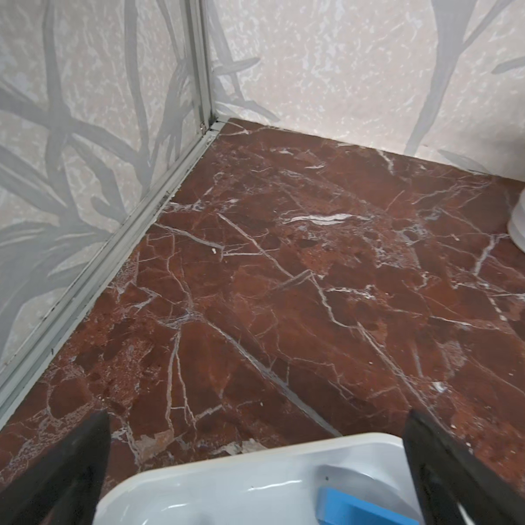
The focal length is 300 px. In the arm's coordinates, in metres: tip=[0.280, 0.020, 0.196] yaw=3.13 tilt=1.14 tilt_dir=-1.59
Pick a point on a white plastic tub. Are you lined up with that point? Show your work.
White plastic tub: at (262, 487)
Spot straight below the gripper: (250, 477)
Offset right in the image ~ 0.010 m
Offset up in the image ~ -0.004 m
Image right, in the arm's axes = (cos(yaw), sin(yaw)) = (cos(3.13), sin(3.13)) = (-1.000, 0.012)
Image up, in the arm's axes = (-sin(yaw), cos(yaw)) = (-0.012, -1.000)
Move = offset right * image right + offset up * image up = 0.010 * (-1.000, 0.012) + (-0.004) * (-0.012, -1.000) = (-0.010, 0.004) m
Goal = tip + move = (0.280, 0.020) + (-0.010, 0.004) = (0.270, 0.024) m
Distance to move = sqrt((-0.010)**2 + 0.004**2) = 0.011 m
Lined up (within 0.02 m)? 0.011 < 0.02, so yes
